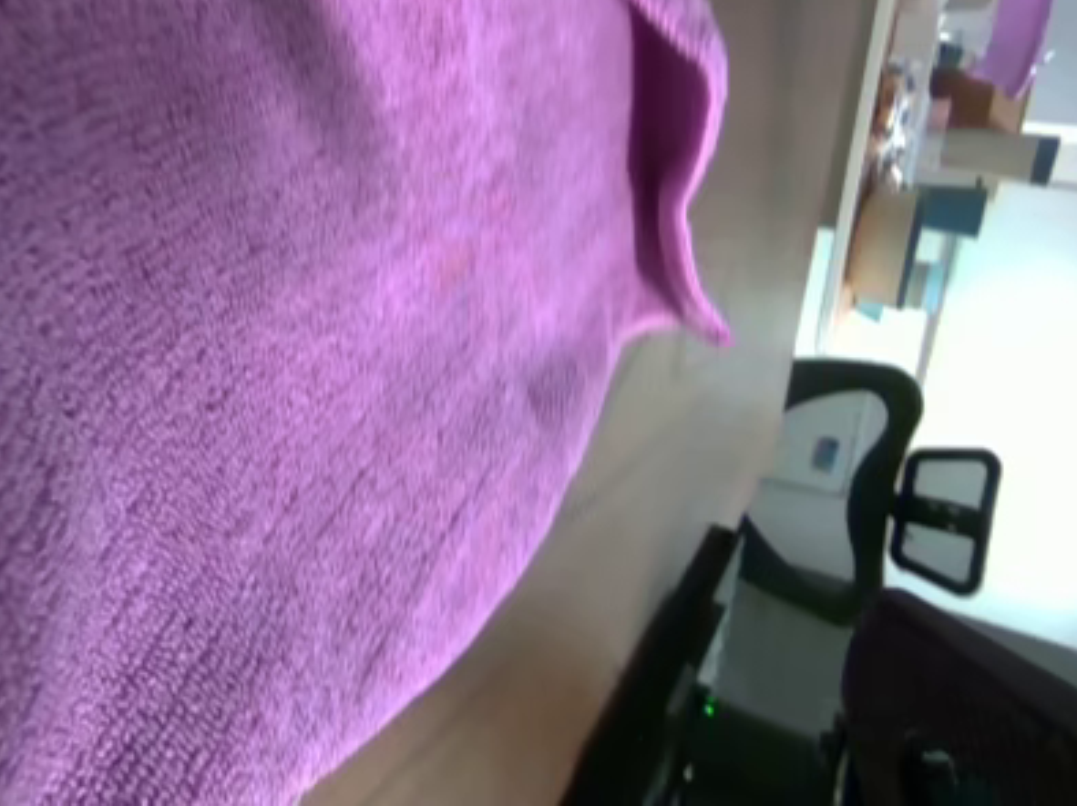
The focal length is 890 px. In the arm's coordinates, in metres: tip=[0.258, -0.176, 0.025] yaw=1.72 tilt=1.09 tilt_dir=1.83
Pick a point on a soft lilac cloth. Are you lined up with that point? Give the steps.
Soft lilac cloth: at (129, 151)
Where the gripper would land, going straight down: (173, 537)
Error right in the picture ~ 0.002 m
Error up in the picture ~ 0.048 m
Picture right, in the arm's axes = (cos(yaw), sin(yaw)) = (cos(1.72), sin(1.72)) = (-0.149, 0.989)
Picture up, in the arm's axes = (-sin(yaw), cos(yaw)) = (-0.989, -0.149)
Move = error right * picture right + error up * picture up = 0.002 * (-0.149, 0.989) + 0.048 * (-0.989, -0.149) = (-0.048, -0.005) m
New position = tip + move = (0.258, -0.176) + (-0.048, -0.005) = (0.210, -0.181) m
Length of the move = sqrt((-0.048)**2 + (-0.005)**2) = 0.048 m
Lined up (within 0.02 m)? 0.048 >= 0.02, so no
